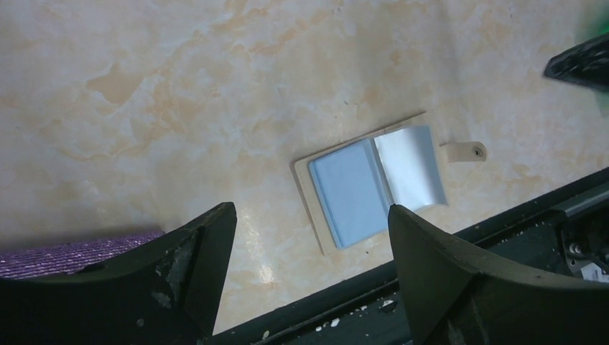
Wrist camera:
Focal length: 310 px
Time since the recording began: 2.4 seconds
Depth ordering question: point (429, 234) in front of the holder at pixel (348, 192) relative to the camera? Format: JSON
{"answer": true}
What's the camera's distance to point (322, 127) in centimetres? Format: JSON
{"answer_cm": 30.5}
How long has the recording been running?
The recording has been running for 2.4 seconds.
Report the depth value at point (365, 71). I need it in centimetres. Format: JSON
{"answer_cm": 31.2}
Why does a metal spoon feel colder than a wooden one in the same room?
Metal conducts heat away from your hand faster than wood does.
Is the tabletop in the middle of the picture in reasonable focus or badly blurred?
In reasonable focus
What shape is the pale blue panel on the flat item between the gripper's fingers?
The pale blue panel is roughly rectangular.
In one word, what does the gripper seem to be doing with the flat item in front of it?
Reaching
